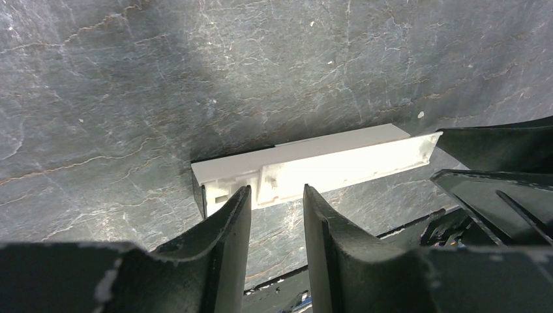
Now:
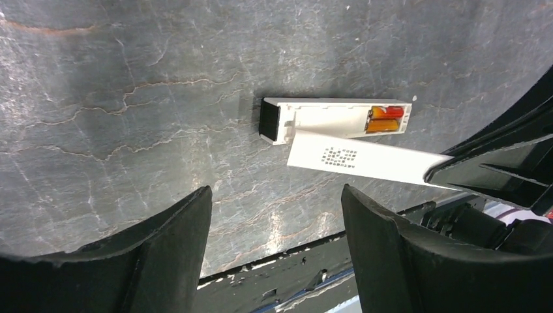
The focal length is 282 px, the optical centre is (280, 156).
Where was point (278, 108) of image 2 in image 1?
[202, 188]
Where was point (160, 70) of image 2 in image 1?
[25, 159]
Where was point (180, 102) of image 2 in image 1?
[71, 188]
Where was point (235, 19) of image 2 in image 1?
[125, 76]
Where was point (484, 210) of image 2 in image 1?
hidden
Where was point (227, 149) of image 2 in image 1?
[154, 219]
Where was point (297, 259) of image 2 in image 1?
[270, 290]
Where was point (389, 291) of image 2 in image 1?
on the gripper
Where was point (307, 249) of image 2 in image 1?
[280, 280]
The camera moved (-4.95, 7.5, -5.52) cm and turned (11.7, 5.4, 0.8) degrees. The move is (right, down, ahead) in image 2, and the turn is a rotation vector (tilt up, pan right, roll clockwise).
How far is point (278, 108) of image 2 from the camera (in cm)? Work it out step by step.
In image 1: (202, 188)
Lens distortion: small
Corrected for the turn = (202, 188) rotated by (-11.7, -5.4, -0.8) degrees = (169, 252)
Parallax in y = 252 - 108 = 144 px
Pixels from centre = 252 - 156 = 96 px
Depth = (focal length * move down - pixels from centre * move ahead) / parallax = (282 * 7.5 - 96 * (-5.52)) / 144 = (2115 - (-529.92)) / 144 = 2644.92 / 144 = 18.4 cm
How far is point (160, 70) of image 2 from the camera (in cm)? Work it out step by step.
In image 1: (25, 159)
Lens distortion: small
Corrected for the turn = (25, 159) rotated by (-11.7, -5.4, -0.8) degrees = (-35, 225)
Parallax in x = -35 - 160 = -195 px
Pixels from centre = -35 - 280 = -315 px
Depth = (focal length * move right - pixels from centre * move ahead) / parallax = (282 * (-4.95) - (-315) * (-5.52)) / (-195) = (-1395.9 - 1738.8) / (-195) = -3134.7 / (-195) = 16.1 cm
